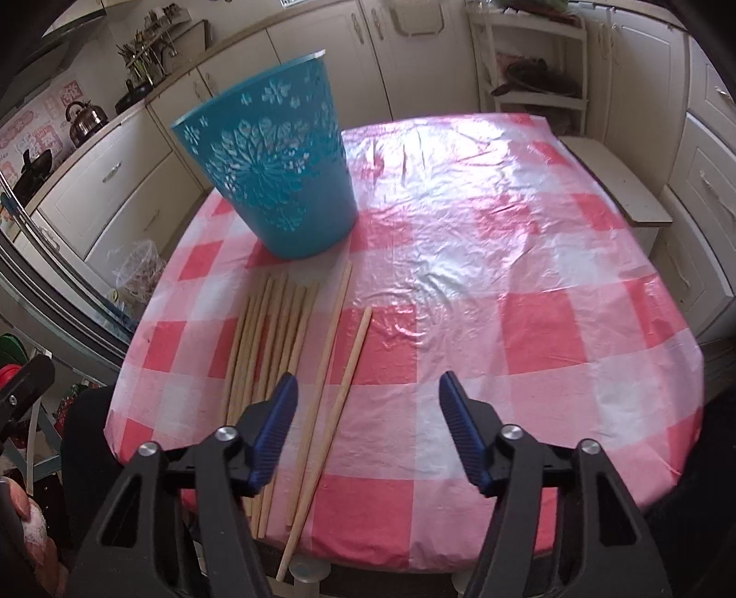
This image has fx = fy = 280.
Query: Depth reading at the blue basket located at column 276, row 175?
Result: 172mm
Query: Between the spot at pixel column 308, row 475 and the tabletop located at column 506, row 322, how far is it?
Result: 153mm
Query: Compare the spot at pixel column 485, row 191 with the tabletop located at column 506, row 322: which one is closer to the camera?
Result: the tabletop located at column 506, row 322
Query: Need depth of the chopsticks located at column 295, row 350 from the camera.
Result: 192mm
